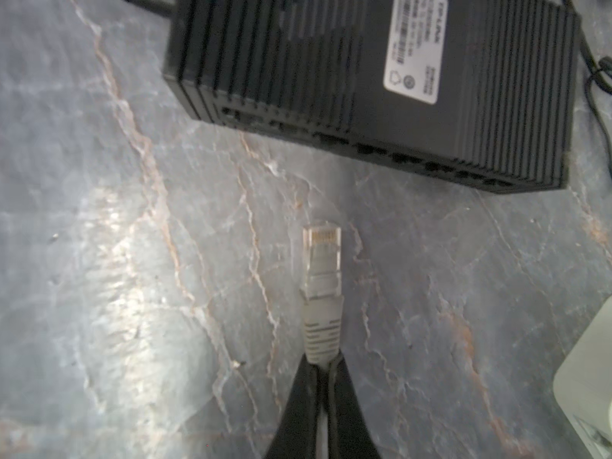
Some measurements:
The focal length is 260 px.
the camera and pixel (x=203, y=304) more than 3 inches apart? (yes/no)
yes
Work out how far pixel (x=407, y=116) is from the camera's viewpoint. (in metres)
~0.08 metres
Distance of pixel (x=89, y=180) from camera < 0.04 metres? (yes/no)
no
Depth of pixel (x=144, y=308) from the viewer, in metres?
~0.09 metres
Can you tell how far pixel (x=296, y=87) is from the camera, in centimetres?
~7 centimetres
